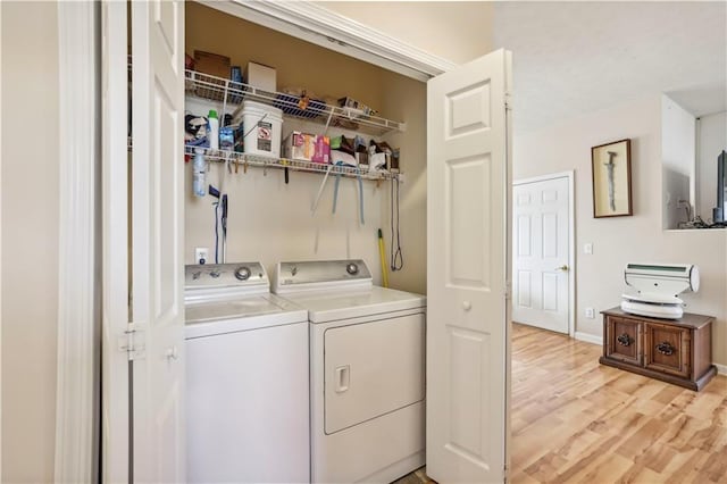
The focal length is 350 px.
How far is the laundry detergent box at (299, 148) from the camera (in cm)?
198.8
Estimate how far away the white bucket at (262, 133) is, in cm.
183.0
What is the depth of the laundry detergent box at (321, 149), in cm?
205.3
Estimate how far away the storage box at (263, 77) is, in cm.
190.3
